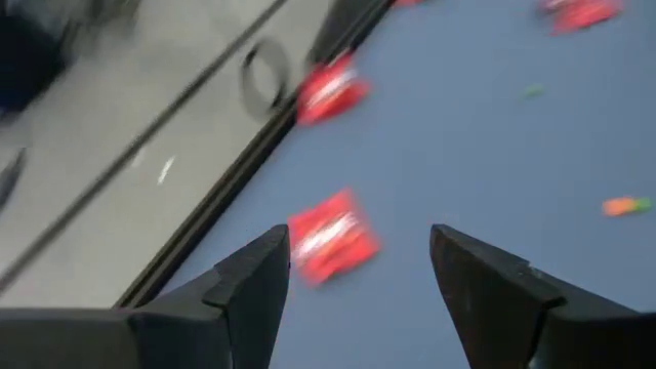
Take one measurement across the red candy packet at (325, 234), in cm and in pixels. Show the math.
True size ≈ 7.3 cm
Edges: (312, 208), (345, 271)
Size in the image = sqrt((345 - 312)^2 + (271 - 208)^2) = 71 px
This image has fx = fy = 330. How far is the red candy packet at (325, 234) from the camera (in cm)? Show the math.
Depth = focal length * true size / size in the image = 330 * 7.3 / 71 = 33.9 cm
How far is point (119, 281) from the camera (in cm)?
124.5
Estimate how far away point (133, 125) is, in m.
1.621
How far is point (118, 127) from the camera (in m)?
1.629
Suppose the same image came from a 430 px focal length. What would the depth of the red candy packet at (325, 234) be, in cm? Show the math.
Depth = focal length * true size / size in the image = 430 * 7.3 / 71 = 44.2 cm
